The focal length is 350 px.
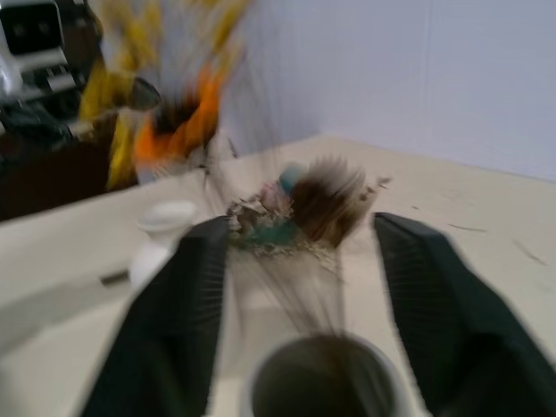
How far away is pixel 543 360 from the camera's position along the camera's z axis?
2.41 inches

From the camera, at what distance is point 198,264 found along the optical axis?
7.5 centimetres

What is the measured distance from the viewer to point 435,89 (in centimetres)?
66.8

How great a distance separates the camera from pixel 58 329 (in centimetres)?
37.4

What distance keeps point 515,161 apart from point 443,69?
8.16 inches

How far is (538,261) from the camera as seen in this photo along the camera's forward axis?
0.370 meters

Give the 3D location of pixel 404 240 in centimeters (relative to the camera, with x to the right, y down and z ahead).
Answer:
(3.0, 0.8, 8.3)

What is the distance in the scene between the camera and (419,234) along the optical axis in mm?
79

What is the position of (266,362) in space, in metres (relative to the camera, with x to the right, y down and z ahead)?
(-0.005, 0.063, 0.143)

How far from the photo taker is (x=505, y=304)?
0.219 ft

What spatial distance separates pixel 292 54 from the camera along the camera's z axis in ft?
3.043

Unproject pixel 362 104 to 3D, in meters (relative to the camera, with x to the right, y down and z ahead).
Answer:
(0.196, -0.240, 0.814)

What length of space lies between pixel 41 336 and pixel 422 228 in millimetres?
422

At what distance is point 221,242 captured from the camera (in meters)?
0.089

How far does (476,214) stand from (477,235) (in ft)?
0.204

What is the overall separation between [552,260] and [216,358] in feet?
1.375
